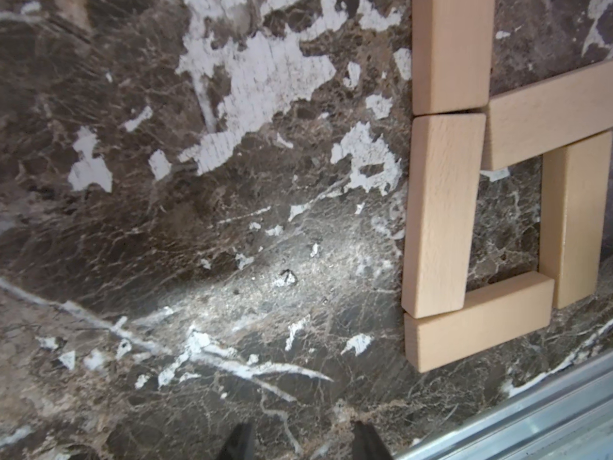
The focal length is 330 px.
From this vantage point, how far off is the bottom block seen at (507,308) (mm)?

approx. 184 mm

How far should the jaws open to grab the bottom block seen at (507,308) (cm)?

approx. 3 cm

